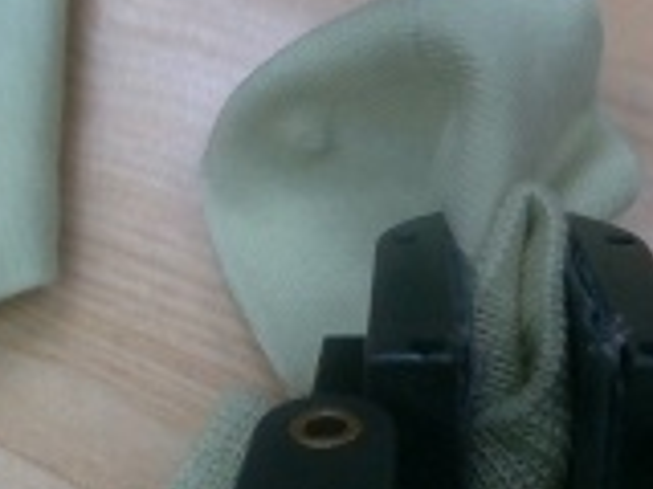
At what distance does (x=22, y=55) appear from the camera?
0.13 meters

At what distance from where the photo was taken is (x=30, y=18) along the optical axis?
0.13 meters

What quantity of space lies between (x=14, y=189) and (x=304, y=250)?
4.5cm

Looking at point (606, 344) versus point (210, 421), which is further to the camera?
point (210, 421)

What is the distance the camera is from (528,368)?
84 millimetres

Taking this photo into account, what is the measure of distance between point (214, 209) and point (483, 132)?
0.139ft

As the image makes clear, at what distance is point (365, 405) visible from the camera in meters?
0.07

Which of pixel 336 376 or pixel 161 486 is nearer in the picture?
pixel 336 376

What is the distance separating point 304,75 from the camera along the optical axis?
9.5 cm

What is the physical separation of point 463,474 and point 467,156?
3.2 centimetres

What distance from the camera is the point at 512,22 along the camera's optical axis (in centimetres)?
8.6

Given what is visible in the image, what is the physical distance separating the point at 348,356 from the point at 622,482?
0.092 feet

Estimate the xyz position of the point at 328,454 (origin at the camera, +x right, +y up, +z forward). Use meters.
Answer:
(0.000, -0.016, 0.066)

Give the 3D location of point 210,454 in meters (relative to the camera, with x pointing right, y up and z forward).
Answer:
(-0.013, -0.024, 0.103)

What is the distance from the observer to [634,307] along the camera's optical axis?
7.5 centimetres

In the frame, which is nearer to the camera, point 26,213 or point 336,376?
point 336,376

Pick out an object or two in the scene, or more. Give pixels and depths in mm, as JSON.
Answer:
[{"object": "pale green sock", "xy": [450, 132], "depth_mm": 91}]

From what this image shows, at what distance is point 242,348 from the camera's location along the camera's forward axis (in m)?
0.11
